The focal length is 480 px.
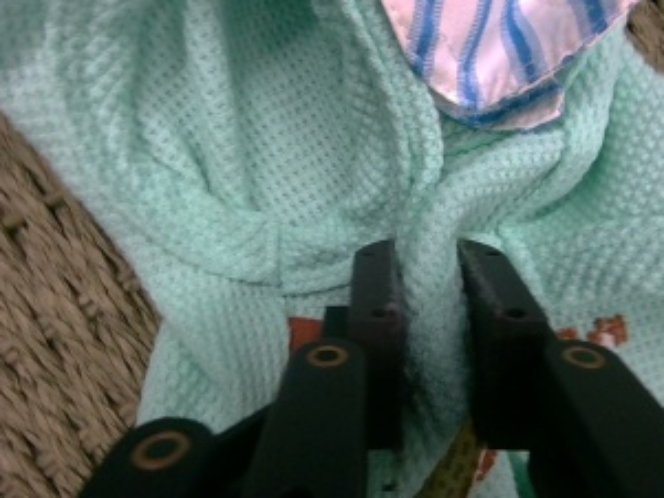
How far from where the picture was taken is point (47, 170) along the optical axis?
0.115 metres

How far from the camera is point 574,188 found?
9.3 centimetres

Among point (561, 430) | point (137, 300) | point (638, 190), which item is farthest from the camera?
point (137, 300)

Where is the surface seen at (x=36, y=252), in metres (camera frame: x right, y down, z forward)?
(-0.066, 0.001, 0.115)

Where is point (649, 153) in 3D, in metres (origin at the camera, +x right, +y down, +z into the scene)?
(0.062, -0.019, 0.087)

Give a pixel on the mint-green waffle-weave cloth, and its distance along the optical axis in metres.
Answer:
(248, 153), 0.096 metres

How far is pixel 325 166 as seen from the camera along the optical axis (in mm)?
96

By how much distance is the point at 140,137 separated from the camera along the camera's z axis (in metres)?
0.095

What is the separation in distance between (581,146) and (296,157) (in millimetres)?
55

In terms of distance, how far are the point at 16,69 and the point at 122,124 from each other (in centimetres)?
1.9

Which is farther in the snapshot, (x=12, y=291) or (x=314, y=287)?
(x=12, y=291)

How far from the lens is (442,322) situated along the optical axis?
84 mm

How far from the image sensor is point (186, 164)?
9.5 cm

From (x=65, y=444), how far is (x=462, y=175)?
10.6cm

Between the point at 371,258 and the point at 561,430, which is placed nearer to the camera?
the point at 561,430

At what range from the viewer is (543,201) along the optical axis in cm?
9.2

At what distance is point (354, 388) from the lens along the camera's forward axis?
6.2 centimetres

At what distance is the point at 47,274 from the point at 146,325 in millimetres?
26
